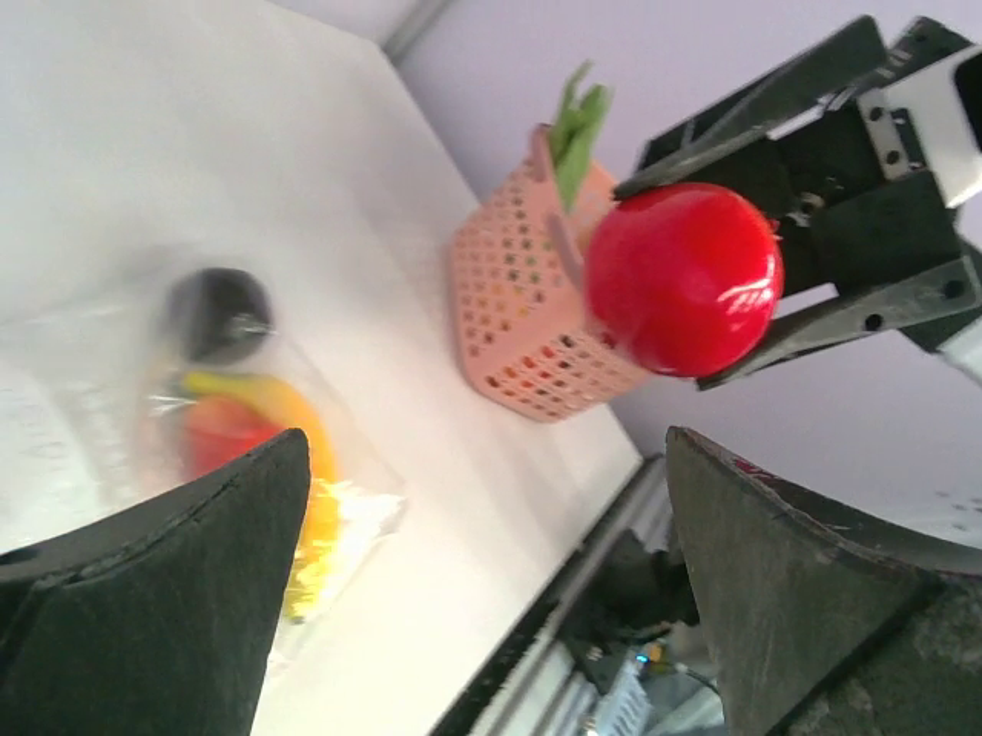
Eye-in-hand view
Image-space vertical direction of the red fruit at (683,272) relative to the yellow banana at (267,394): up or down?
up
Imagine the robot picked up the yellow banana at (267,394) and placed it at the red fruit at (683,272). Would it have moved the object closer to the camera or farther from the camera?
closer
If the red fruit at (683,272) stays put, which way does the yellow banana at (267,394) go to reach it, right or left?
right
Is the red fruit at (683,272) too wide to be grasped by fingers that can open only to 17 cm? Yes or no?
no
